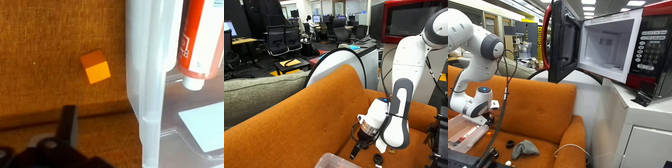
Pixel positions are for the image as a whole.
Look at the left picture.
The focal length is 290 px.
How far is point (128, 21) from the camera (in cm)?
32.3
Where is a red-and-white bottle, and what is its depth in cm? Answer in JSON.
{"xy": [212, 21], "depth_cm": 30.2}
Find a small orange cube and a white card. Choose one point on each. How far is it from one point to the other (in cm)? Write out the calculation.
Small orange cube: at (97, 69), depth ≈ 34.6 cm
White card: at (214, 125), depth ≈ 37.3 cm
Offset in the image plane ≈ 16.6 cm
Depth offset = 37.3 − 34.6 = 2.7 cm
Distance = √(offset in the image plane² + depth offset²) = √(16.6² + 2.7²) = 16.8 cm
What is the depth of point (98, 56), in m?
0.345
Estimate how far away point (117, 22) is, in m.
0.333
